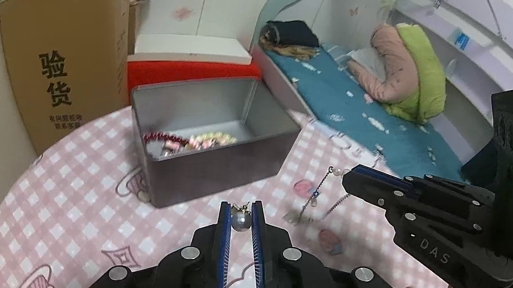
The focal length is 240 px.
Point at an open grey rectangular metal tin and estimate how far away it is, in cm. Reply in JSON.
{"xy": [226, 161], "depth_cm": 19.4}
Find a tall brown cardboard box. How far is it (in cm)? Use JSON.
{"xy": [66, 55], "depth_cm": 55.4}
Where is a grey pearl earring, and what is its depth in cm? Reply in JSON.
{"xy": [240, 221], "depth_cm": 12.4}
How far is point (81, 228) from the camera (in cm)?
16.1
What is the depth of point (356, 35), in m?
1.63
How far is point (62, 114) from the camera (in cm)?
69.6
